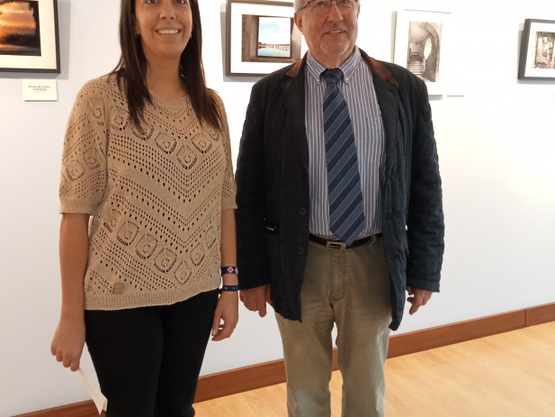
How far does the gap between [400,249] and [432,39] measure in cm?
150

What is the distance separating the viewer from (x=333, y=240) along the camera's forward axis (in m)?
1.45

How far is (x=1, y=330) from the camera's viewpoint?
6.30 feet

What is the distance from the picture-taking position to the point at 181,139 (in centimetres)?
116

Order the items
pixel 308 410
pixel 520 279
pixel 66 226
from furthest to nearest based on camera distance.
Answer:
pixel 520 279
pixel 308 410
pixel 66 226

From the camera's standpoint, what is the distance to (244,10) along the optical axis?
210 centimetres

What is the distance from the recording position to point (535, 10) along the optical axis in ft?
9.06

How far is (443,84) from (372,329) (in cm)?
158

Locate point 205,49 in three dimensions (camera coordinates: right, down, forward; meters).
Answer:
(-0.30, -0.66, 2.09)

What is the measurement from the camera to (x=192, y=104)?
4.03 feet

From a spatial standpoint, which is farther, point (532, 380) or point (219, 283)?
point (532, 380)

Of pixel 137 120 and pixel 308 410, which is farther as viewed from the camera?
pixel 308 410

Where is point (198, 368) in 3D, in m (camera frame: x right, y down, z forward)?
(-0.20, 0.41, 1.29)

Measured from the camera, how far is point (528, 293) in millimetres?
3149

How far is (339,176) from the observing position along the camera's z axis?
1405 millimetres

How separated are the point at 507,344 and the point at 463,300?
36cm

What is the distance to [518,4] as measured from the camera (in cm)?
272

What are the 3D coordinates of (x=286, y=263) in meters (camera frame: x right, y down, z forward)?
(0.03, 0.16, 1.45)

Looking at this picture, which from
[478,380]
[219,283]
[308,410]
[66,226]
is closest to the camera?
[66,226]

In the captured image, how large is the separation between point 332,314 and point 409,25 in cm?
158

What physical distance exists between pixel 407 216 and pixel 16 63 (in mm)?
1459

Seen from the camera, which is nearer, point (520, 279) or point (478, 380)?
point (478, 380)

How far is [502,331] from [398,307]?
1.97 metres
